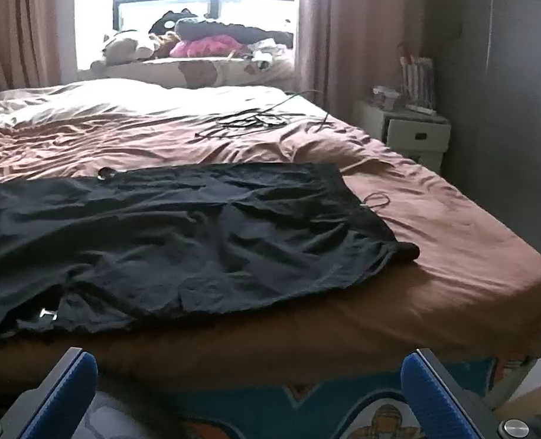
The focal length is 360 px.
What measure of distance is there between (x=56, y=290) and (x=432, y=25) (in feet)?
7.70

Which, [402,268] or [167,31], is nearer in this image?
[402,268]

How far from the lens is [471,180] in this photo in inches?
70.35

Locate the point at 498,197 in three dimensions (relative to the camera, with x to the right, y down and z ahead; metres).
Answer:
(1.100, -0.125, 1.591)

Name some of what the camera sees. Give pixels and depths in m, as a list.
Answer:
- nightstand (410, 125): 1.852 m

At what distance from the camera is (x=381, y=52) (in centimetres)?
207.0

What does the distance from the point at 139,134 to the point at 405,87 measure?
1653 mm

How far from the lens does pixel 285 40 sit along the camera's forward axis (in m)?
2.18

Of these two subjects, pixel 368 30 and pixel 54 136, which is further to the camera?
pixel 368 30

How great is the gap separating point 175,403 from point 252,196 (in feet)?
1.12

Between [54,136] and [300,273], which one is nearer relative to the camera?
[300,273]

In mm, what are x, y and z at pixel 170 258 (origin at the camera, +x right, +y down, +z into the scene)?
(-125, 48, 463)

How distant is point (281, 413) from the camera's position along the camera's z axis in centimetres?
43.6

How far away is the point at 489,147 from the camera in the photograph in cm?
162.7

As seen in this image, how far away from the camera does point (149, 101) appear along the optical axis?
1.36 m

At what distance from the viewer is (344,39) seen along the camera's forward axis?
6.533 ft

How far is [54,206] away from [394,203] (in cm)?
61.6

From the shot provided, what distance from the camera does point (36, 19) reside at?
140.9 cm
